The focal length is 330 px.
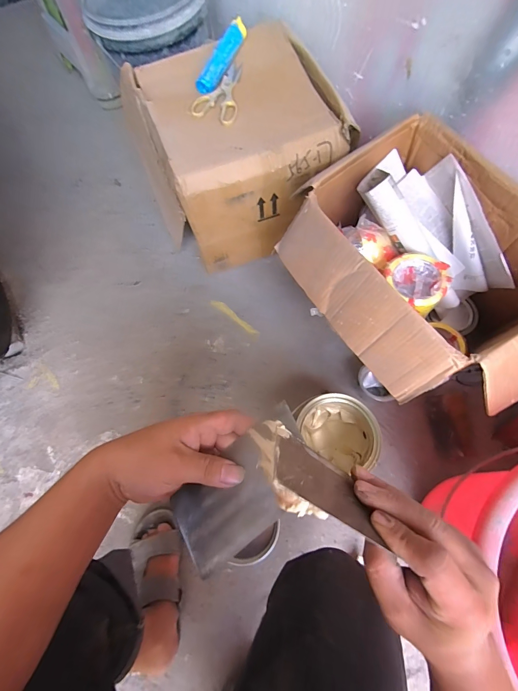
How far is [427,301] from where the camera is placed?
0.543 m

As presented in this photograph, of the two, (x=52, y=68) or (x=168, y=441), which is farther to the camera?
(x=52, y=68)

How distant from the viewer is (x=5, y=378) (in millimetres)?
853

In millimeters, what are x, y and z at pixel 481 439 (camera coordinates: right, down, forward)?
(519, 219, 773)

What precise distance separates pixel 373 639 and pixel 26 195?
4.807 ft

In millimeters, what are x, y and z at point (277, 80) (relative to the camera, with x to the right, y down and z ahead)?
(41, -599, 749)

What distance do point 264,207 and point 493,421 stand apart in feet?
2.331

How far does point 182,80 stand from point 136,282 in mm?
504

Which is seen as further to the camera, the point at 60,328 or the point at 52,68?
the point at 52,68

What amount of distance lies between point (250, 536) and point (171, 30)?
3.555ft

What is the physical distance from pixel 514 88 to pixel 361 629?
791 mm

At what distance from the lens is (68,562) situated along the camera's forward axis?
0.265 m

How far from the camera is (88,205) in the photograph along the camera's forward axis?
1.087m

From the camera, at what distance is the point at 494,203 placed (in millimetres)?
587

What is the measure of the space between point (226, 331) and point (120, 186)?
2.151 feet

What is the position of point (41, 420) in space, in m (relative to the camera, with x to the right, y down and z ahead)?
(-0.526, 0.181, 0.802)

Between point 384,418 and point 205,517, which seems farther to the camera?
point 384,418

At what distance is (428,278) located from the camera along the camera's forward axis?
22.65 inches

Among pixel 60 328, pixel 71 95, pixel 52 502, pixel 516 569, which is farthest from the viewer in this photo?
pixel 71 95

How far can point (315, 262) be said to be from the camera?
0.597 m

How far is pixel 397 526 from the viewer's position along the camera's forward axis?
219 mm

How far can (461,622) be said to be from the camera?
193mm

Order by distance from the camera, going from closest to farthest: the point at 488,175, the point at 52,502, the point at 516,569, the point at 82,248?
the point at 52,502, the point at 488,175, the point at 516,569, the point at 82,248
